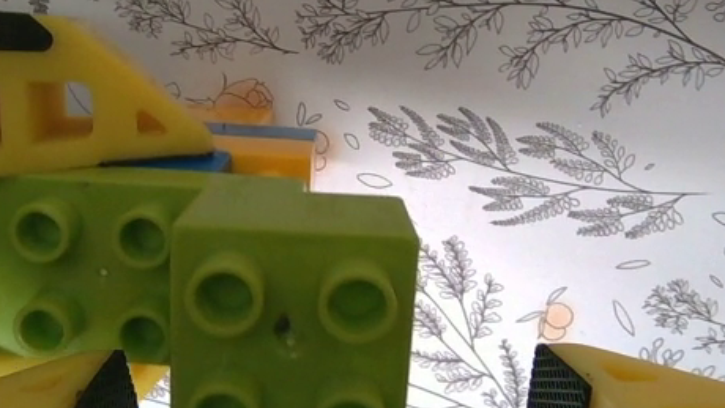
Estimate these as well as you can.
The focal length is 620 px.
Q: Always grabbing the leftmost remaining item in view, which of the green toy block at (37, 260) or the green square brick at (292, 315) gets picked second?
A: the green square brick
Q: Suppose the gripper grabbed at its current spot and missed the green toy block at (37, 260); from the camera's view, was the miss to the right or left of the green toy block at (37, 260)?
A: right
